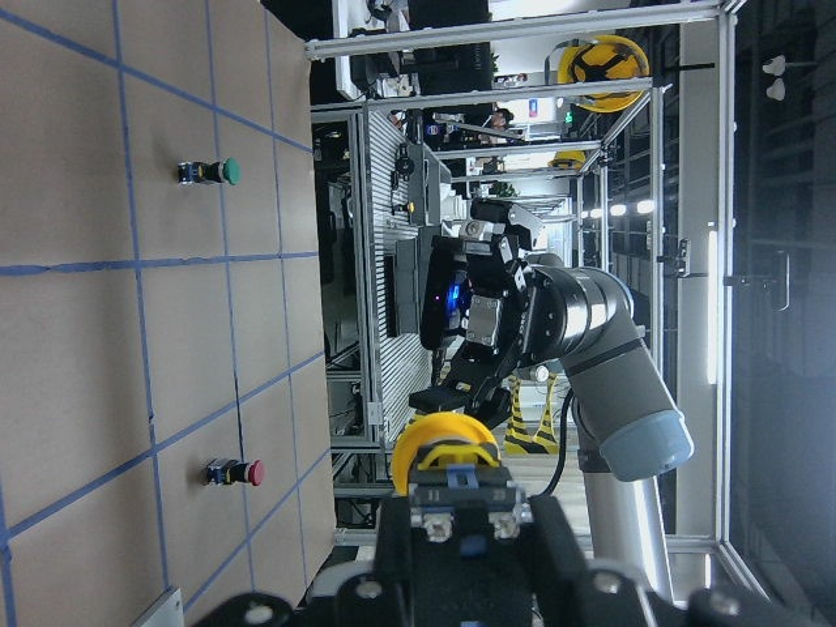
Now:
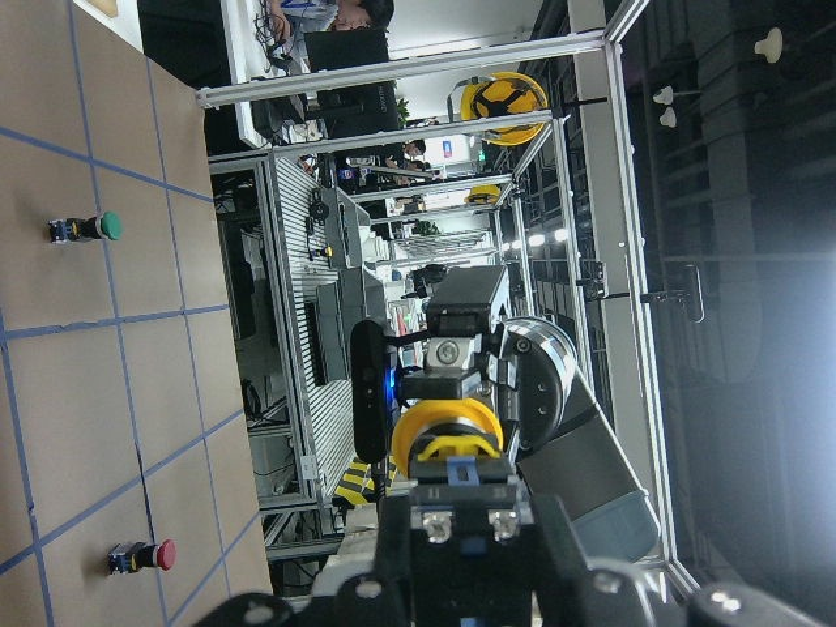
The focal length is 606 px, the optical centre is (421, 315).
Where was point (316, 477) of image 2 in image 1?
[381, 423]
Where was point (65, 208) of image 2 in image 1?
[191, 151]
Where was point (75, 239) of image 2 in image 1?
[199, 181]
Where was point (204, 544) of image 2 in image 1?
[283, 469]
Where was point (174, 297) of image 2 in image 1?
[273, 241]
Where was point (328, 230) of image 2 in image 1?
[411, 186]
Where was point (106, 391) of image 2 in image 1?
[214, 321]
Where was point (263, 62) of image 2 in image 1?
[364, 12]
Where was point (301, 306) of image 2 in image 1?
[380, 258]
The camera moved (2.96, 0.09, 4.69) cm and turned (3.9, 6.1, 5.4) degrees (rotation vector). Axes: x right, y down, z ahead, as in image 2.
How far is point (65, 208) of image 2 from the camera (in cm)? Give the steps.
Match in image 1: (191, 151)
Lens distortion: small
Without the rotation = (191, 151) rotated by (-3.9, -6.1, -5.4) degrees = (105, 214)
Disparity in x = 105 - 65 = 40 px
Pixels from centre = 105 - 421 = -316 px
Depth = (focal length * move right - pixels from centre * move ahead) / disparity = (606 * 2.96 - (-316) * 4.69) / 40 = (1793.76 - (-1482.04)) / 40 = 3275.8 / 40 = 81.9 cm
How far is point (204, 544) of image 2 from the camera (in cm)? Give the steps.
Match in image 1: (283, 469)
Lens distortion: small
Without the rotation = (283, 469) rotated by (-3.9, -6.1, -5.4) degrees = (228, 535)
Disparity in x = 228 - 204 = 24 px
Pixels from centre = 228 - 421 = -193 px
Depth = (focal length * move right - pixels from centre * move ahead) / disparity = (606 * 2.96 - (-193) * 4.69) / 24 = (1793.76 - (-905.17)) / 24 = 2698.93 / 24 = 112.5 cm
